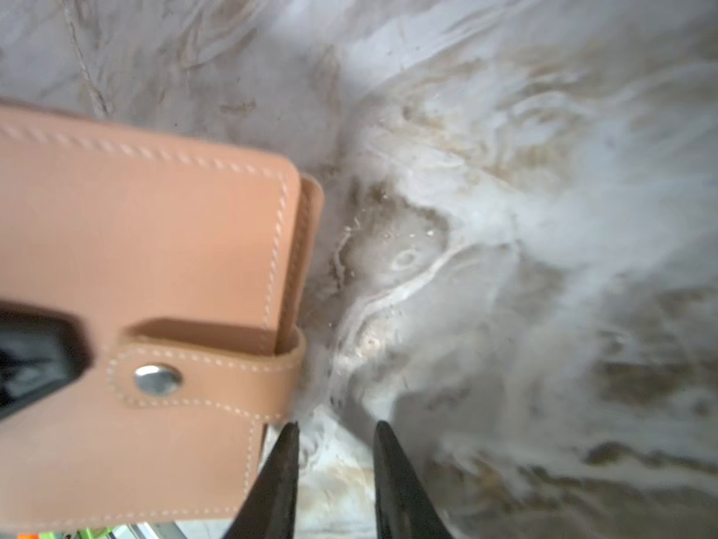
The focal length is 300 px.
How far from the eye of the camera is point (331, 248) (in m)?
0.10

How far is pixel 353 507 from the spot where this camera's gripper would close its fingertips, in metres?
0.03

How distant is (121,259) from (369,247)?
2.54 inches

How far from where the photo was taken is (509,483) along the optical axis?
0.286 feet

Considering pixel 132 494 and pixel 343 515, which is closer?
pixel 132 494

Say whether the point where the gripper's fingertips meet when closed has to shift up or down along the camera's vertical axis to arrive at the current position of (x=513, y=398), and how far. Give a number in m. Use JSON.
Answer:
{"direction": "up", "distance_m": 0.017}

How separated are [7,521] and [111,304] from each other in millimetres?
75

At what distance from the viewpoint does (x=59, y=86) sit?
0.536 ft

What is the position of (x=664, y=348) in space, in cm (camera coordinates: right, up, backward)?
(6.8, -1.6, -7.2)

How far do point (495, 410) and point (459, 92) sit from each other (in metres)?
0.08

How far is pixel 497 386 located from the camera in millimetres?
86

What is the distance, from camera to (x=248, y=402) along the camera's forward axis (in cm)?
7.6

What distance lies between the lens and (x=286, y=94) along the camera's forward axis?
0.341ft

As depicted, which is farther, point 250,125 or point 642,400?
point 250,125

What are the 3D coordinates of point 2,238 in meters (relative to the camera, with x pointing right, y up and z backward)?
(-0.067, 0.006, -0.052)

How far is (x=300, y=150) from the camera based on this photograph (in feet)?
0.34

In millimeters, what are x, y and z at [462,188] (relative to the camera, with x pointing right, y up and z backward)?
(28, 21, -85)

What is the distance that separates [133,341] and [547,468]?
107mm

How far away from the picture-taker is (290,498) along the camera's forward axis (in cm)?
7.6

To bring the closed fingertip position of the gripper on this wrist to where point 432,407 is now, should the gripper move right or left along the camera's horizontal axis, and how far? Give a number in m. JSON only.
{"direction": "right", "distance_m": 0.030}

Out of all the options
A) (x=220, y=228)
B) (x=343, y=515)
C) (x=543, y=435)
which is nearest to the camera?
(x=220, y=228)

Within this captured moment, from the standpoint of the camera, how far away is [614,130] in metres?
0.07

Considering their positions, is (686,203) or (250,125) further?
(250,125)

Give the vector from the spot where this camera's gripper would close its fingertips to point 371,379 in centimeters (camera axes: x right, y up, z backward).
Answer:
(1.2, 1.6, -0.6)

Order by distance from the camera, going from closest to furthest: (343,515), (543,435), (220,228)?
(220,228)
(543,435)
(343,515)

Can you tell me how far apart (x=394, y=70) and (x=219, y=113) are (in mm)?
72

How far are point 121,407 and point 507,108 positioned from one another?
0.12 m
